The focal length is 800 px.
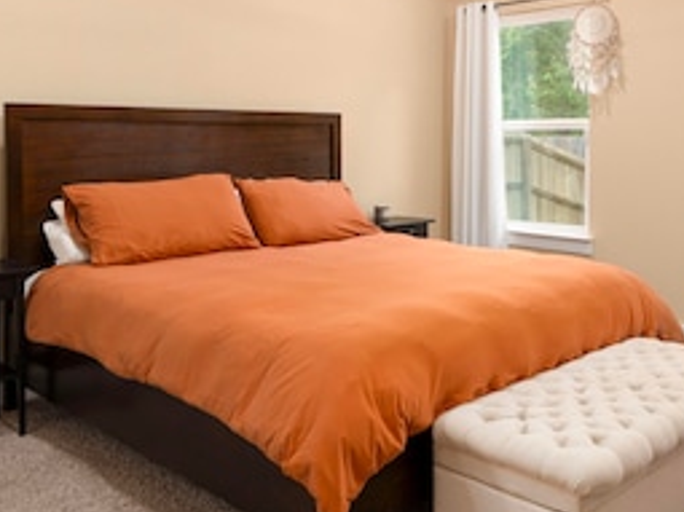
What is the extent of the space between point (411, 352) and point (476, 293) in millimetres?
484

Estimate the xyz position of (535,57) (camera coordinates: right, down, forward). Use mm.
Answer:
(1302, -1336, 5189)

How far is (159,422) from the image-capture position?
275cm

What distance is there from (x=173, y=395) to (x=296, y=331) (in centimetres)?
54

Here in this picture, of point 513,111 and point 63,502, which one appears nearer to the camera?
point 63,502

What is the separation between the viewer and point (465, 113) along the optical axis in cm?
539

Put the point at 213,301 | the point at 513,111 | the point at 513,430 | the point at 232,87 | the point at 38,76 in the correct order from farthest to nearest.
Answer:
the point at 513,111 > the point at 232,87 > the point at 38,76 > the point at 213,301 > the point at 513,430

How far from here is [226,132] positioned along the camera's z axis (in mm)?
4313

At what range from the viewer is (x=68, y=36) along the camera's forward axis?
12.3 feet

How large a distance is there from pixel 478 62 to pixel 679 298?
77.9 inches

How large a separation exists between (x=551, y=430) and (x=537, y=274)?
91 cm

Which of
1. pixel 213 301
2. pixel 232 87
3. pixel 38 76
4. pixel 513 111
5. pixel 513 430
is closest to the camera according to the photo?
pixel 513 430

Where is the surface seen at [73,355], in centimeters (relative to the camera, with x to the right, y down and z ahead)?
(-102, 36, 320)

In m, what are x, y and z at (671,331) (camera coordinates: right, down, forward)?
(1.33, 0.29, 3.22)

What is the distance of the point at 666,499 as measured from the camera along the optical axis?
229 cm

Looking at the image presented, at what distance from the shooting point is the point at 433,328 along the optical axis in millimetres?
2371

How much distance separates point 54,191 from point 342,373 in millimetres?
2084

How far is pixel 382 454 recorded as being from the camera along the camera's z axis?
213 cm

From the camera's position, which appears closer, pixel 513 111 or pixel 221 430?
pixel 221 430

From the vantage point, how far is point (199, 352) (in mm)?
2473

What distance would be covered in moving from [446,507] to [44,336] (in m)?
1.83

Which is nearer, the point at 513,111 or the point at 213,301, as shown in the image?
the point at 213,301

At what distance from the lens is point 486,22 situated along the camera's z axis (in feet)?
17.1
